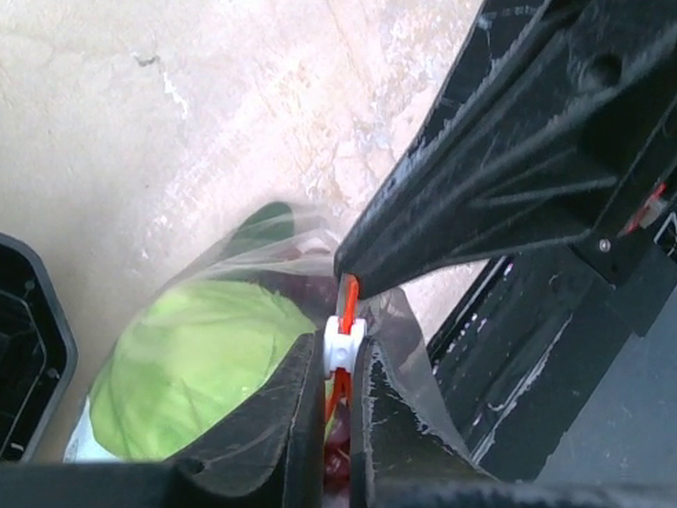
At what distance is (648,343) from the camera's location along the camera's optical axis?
1.452 ft

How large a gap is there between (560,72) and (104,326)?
0.305m

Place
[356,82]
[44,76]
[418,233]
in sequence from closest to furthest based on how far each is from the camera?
[418,233]
[44,76]
[356,82]

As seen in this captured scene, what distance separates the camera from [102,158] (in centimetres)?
35.9

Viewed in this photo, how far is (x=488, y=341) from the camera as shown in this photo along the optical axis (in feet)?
1.358

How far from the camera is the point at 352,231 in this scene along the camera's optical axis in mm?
156

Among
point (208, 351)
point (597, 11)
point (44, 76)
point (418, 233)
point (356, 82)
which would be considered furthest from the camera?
point (356, 82)

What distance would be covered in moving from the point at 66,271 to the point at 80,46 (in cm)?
13.3

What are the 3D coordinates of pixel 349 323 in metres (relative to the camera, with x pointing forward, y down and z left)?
(0.142, 0.016, -0.003)

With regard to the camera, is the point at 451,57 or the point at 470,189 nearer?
the point at 470,189

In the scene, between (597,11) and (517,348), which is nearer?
(597,11)

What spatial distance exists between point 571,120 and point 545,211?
0.141ft

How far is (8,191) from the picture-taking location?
1.136 ft

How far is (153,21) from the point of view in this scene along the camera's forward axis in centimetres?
36.9

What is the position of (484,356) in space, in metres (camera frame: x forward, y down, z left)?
(0.412, 0.072, -0.103)

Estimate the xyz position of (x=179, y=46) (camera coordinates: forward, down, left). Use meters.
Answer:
(0.372, -0.128, 0.098)

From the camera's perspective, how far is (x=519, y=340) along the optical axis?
418 millimetres

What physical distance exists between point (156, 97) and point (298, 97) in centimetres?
8.8

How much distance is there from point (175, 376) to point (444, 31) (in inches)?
12.61

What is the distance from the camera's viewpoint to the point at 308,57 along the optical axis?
392 millimetres

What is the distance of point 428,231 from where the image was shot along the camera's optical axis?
0.150m

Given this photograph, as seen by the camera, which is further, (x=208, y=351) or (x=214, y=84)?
(x=214, y=84)

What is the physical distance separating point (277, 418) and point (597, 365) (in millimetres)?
396
